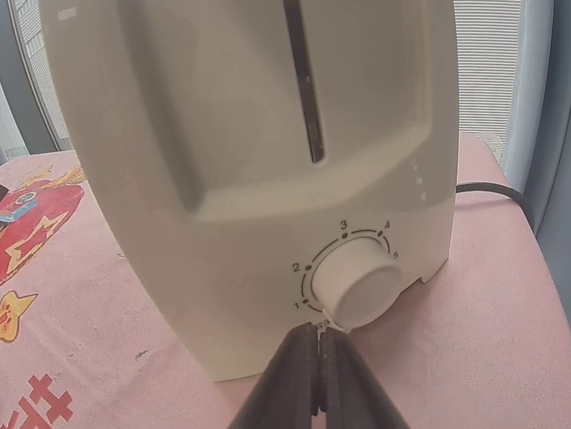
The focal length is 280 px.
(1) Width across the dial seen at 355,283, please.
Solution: 28 mm
